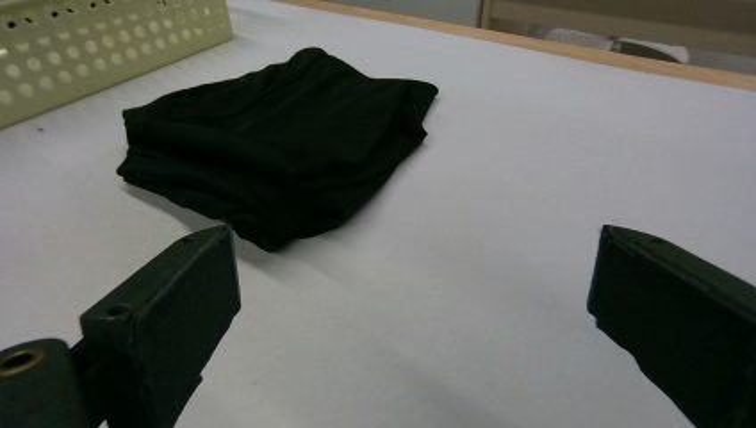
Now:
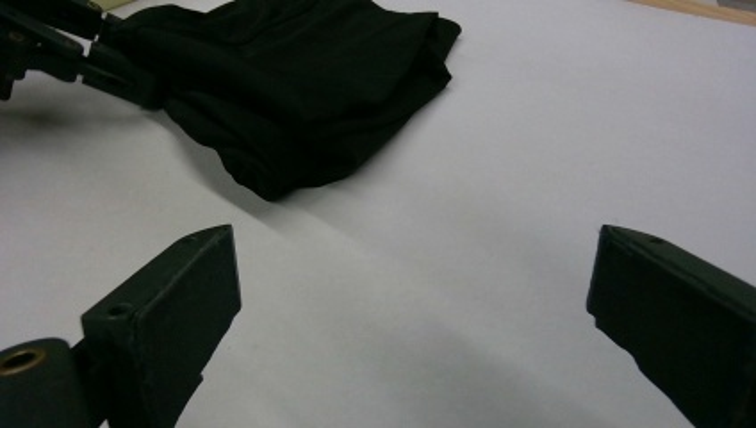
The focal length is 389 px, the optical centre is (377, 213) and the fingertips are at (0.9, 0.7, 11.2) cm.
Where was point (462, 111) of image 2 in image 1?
[440, 164]
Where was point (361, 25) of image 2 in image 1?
[344, 92]
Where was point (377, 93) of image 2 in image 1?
[362, 152]
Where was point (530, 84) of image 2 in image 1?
[500, 139]
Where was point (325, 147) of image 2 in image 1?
[318, 201]
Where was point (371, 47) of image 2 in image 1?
[357, 110]
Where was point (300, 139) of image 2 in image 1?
[296, 195]
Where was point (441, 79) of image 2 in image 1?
[417, 136]
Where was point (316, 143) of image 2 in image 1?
[310, 198]
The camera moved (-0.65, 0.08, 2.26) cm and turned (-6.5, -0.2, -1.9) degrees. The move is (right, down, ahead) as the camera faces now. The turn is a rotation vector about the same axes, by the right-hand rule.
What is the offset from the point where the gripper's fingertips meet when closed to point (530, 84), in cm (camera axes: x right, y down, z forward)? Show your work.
Match in image 1: (500, 139)
Lens distortion: small
Without the rotation = (500, 139) rotated by (6.5, 0.2, 1.9) degrees = (508, 96)
Parallax in x = 508 - 530 = -22 px
Pixels from centre = 508 - 377 = 131 px
Depth = (focal length × move right - pixels from centre × move ahead) / parallax = (389 × (-0.65) - 131 × 2.26) / (-22) = (-252.85 - 296.06) / (-22) = -548.91 / (-22) = 25.0 cm
Right of the camera = (x - centre x) × depth / focal length = (530 - 377) × 25.0 / 389 = 9.8 cm
Down from the camera = (y - centre y) × depth / focal length = (84 - 213) × 25.0 / 389 = -8.3 cm
Offset = (right, down, depth) - fingertips = (9.8, -8.3, 25.0) - (0.9, 0.7, 11.2) = (8.9, -9.0, 13.8) cm
Between the fingers? no
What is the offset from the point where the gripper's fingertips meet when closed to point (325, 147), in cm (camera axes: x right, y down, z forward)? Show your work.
Match in image 1: (318, 201)
Lens distortion: small
Without the rotation = (318, 201) rotated by (6.5, 0.2, 1.9) degrees = (320, 155)
Parallax in y = 155 - 147 = 8 px, too small to triangulate
Estimated depth ≈ 19.4 cm
Right of the camera = (x - centre x) × depth / focal length = (325 - 377) × 19.4 / 389 = -2.6 cm
Down from the camera = (y - centre y) × depth / focal length = (147 - 213) × 19.4 / 389 = -3.3 cm
Offset = (right, down, depth) - fingertips = (-2.6, -3.3, 19.4) - (0.9, 0.7, 11.2) = (-3.5, -4.0, 8.2) cm
Between the fingers? no
